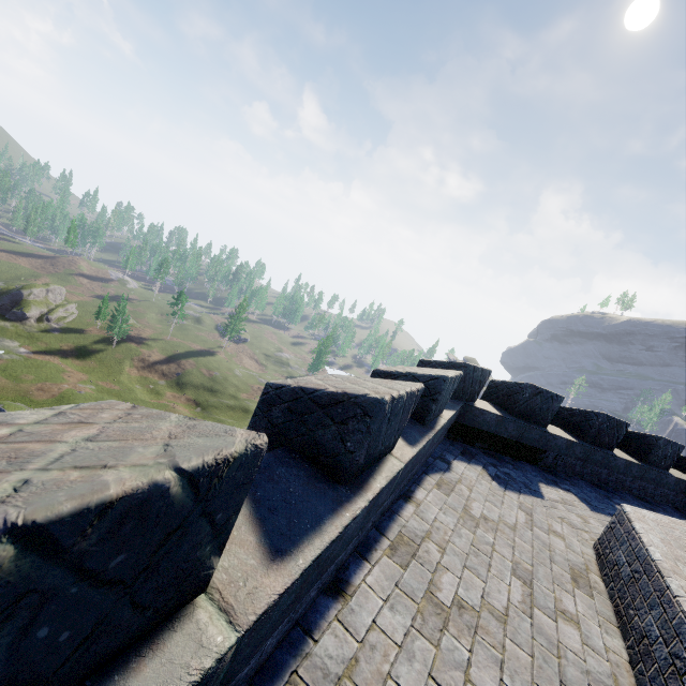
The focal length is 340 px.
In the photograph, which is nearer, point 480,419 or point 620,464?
point 480,419

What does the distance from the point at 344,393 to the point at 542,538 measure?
5378 mm

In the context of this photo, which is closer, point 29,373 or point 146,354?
point 29,373

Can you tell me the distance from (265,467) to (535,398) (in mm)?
8867

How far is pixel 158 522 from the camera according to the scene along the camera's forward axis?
1207 mm

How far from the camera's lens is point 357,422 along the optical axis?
9.98 feet

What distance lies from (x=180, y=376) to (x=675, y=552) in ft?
242

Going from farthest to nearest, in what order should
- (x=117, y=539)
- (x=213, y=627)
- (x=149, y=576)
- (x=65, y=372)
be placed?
(x=65, y=372) > (x=213, y=627) > (x=149, y=576) > (x=117, y=539)

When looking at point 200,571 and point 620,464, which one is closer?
point 200,571

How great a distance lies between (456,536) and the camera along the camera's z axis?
16.3 feet

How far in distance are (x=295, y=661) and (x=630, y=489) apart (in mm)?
13154

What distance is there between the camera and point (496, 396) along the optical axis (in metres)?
10.2

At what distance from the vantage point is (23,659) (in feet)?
3.26

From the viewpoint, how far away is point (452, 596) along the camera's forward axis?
3.88m

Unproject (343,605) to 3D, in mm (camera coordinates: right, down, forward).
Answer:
(5, 2476, 3240)

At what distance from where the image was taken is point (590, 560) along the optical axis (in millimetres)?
6008

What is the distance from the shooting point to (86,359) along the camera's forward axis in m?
59.1

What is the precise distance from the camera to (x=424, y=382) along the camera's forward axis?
5625 mm

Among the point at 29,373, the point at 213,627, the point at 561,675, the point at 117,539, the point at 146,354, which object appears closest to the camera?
the point at 117,539

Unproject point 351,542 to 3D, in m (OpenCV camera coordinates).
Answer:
(0.08, 1.90, 3.25)

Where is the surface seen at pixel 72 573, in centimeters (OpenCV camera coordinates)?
(-79, 67, 100)

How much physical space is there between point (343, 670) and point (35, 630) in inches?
102

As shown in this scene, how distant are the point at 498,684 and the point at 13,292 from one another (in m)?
83.3
